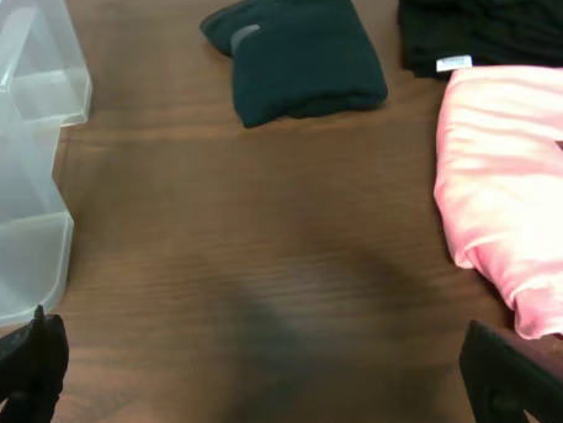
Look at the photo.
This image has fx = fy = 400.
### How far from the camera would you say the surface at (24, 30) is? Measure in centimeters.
22.5 cm.

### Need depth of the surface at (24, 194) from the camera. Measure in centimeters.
23.3 cm.

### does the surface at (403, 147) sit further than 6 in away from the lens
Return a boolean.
True

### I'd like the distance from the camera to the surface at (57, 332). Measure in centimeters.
9.0 cm.

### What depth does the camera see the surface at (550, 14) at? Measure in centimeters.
30.4 cm.

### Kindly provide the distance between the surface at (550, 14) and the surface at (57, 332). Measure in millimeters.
376 mm.

